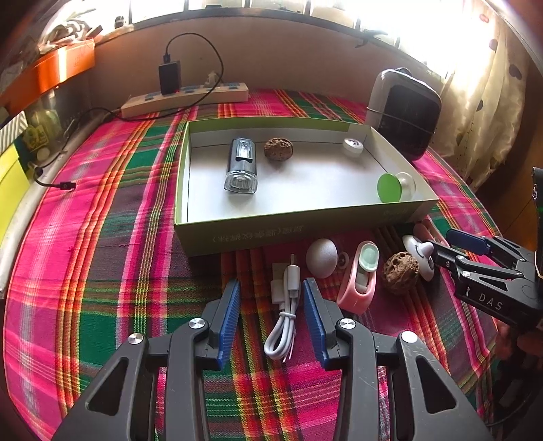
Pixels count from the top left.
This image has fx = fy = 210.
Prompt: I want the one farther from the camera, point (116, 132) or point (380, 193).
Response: Point (116, 132)

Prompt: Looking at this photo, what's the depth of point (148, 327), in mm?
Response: Approximately 103 millimetres

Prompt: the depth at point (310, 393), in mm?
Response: Approximately 91 millimetres

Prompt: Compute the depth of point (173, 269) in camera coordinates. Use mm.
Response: Approximately 130 millimetres

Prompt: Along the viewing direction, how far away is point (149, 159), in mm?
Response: Approximately 202 millimetres

